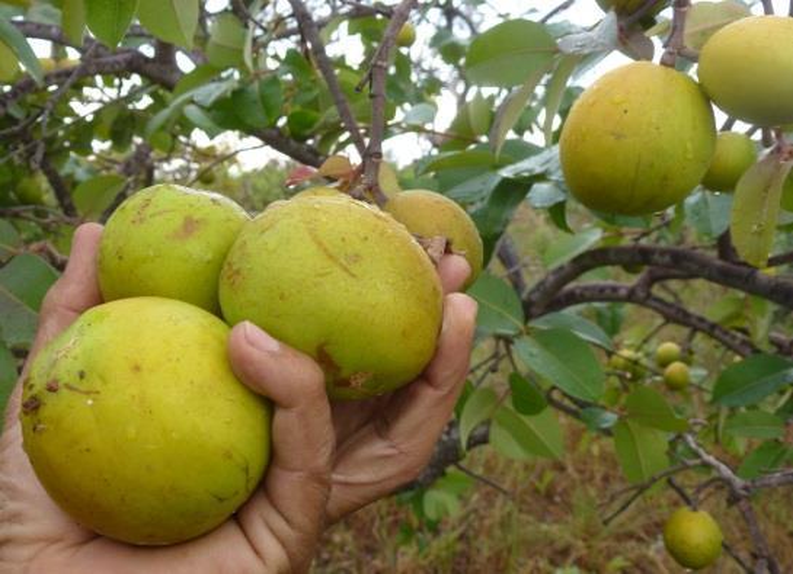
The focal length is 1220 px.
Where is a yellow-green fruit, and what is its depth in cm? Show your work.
Location: (143, 422)
Edge pixels: (67, 329), (221, 520)
Apparent span = √((221 - 67)² + (520 - 329)²) = 245 px
Physical span ≈ 7.9 cm
Distance from the camera = focal length × physical span / apparent span = 1220 × 7.9 / 245 = 39.3 cm
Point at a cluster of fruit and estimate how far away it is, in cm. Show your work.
Location: (169, 346)
Edge pixels: (38, 473), (444, 198)
Apparent span = √((444 - 38)² + (473 - 198)²) = 490 px
Physical span ≈ 16.3 cm
Distance from the camera = focal length × physical span / apparent span = 1220 × 16.3 / 490 = 40.6 cm
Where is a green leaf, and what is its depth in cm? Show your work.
Location: (509, 54)
Edge pixels: (466, 70), (552, 38)
Apparent span = √((552 - 466)² + (70 - 38)²) = 92 px
Physical span ≈ 4.2 cm
Distance from the camera = focal length × physical span / apparent span = 1220 × 4.2 / 92 = 55.7 cm
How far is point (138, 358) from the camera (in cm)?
39.1
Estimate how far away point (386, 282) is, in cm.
41.2
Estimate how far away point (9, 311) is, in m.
0.555
